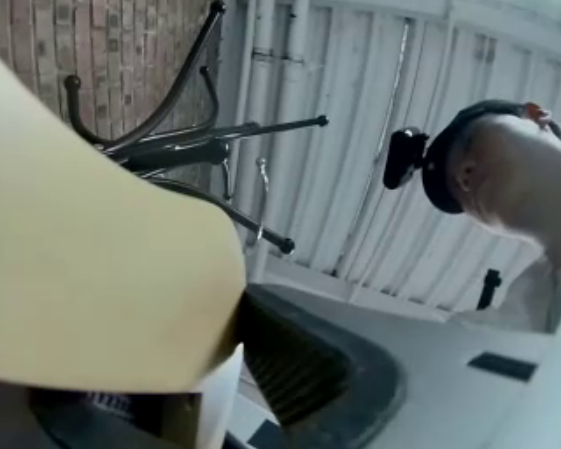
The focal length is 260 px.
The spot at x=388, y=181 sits forty-one centimetres from the camera.
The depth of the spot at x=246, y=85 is one hundred twenty-one centimetres.
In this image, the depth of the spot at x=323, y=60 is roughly one hundred forty-three centimetres.
